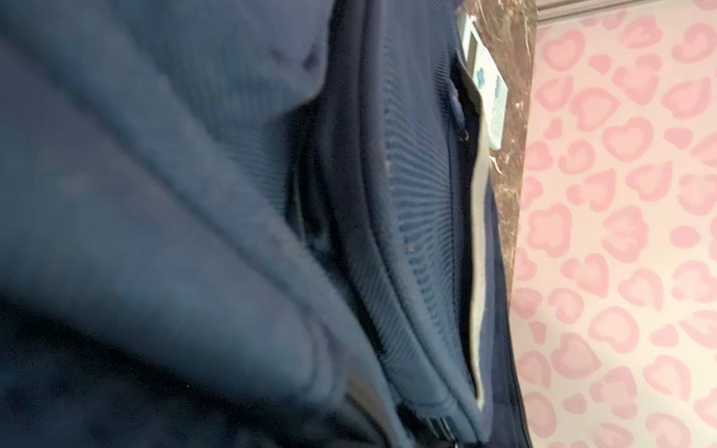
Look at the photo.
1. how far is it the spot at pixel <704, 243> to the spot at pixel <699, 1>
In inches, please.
It comes to 14.4 inches.
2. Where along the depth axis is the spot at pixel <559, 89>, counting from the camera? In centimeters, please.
Approximately 74.4 centimeters.
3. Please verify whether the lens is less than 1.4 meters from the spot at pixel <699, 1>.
yes
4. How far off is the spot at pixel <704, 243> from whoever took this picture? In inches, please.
23.7 inches.
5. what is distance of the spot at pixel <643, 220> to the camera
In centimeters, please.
64.9 centimeters, roughly.
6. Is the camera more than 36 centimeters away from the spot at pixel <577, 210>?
yes
